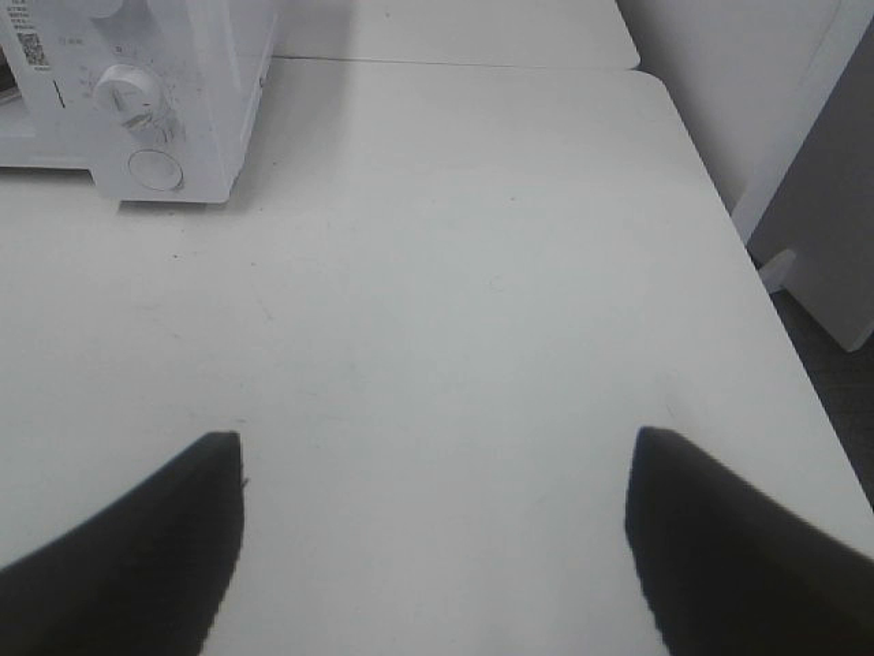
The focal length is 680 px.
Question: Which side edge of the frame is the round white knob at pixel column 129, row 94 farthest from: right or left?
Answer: right

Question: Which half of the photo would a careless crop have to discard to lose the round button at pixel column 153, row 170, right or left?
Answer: left

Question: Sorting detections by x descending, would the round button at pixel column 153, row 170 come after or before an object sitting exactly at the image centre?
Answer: after

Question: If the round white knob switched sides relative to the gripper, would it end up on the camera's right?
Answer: yes

